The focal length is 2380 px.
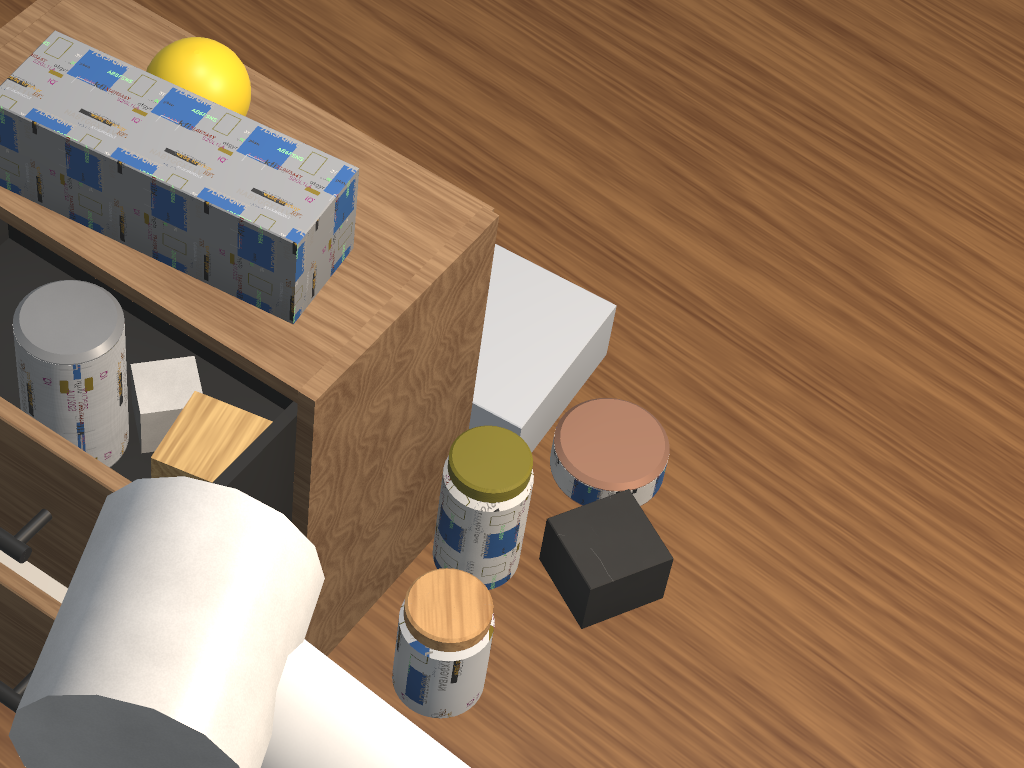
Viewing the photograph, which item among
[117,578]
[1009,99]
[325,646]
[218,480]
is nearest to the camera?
[117,578]

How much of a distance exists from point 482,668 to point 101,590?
2.367 feet

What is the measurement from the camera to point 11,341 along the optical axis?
156.7cm

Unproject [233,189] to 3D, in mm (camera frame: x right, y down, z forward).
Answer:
(-160, -112, 1372)

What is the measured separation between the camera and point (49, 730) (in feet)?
2.880

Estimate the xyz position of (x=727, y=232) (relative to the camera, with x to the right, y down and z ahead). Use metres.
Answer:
(0.174, -0.122, 1.924)

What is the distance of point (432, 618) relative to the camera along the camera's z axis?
5.077 feet

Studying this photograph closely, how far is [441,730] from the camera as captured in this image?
1610mm

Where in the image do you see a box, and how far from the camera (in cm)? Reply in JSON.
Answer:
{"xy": [605, 558], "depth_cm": 164.9}

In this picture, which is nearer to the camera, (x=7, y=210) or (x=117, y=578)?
(x=117, y=578)

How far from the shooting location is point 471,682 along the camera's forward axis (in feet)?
5.203

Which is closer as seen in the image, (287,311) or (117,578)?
(117,578)

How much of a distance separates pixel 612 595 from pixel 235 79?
0.456 metres

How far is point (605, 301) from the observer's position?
1.785m

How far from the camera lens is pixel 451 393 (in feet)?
5.169

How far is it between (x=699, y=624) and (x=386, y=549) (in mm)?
232

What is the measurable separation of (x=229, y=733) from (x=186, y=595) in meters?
0.054

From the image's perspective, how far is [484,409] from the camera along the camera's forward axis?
5.611ft
